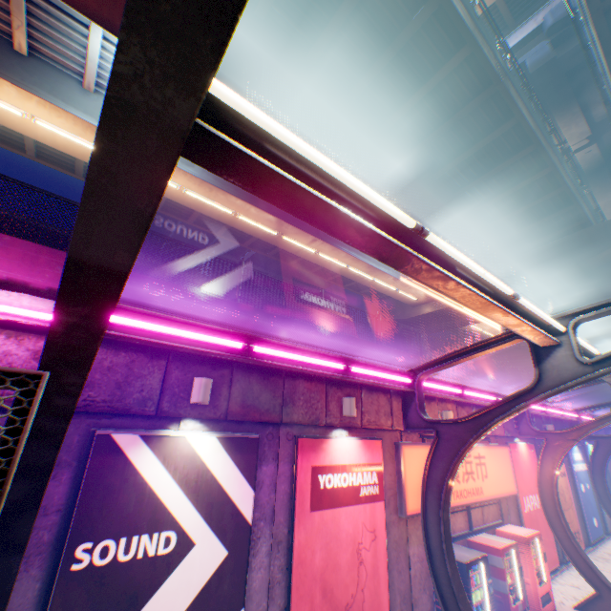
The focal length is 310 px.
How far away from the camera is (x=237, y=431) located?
223 inches

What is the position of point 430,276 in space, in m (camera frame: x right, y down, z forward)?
(1.41, -0.33, 3.46)

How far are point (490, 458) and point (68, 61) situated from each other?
63.3 ft

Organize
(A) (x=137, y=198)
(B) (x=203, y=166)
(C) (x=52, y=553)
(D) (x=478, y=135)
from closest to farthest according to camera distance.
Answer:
(A) (x=137, y=198) → (B) (x=203, y=166) → (C) (x=52, y=553) → (D) (x=478, y=135)

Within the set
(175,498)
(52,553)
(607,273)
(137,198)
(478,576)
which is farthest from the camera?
(607,273)

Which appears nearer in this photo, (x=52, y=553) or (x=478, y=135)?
(x=52, y=553)

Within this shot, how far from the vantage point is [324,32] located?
8.68 meters

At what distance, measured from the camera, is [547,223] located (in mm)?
16656

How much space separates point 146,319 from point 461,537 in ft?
33.7

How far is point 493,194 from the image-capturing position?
47.7ft

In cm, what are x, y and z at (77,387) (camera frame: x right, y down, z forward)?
(-169, 61, 227)

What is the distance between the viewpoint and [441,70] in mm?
9555

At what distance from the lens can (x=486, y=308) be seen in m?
4.26

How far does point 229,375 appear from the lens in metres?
5.82

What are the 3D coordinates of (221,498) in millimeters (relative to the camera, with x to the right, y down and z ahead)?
(-1394, 3189, 5039)

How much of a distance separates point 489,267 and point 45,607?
2056cm

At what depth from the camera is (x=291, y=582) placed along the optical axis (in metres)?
5.40

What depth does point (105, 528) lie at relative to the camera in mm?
4062

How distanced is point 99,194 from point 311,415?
6225 mm

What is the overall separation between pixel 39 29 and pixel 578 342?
16127mm

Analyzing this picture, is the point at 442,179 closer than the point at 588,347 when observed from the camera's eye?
No

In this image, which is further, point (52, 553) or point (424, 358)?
point (424, 358)

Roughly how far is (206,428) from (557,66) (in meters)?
31.2
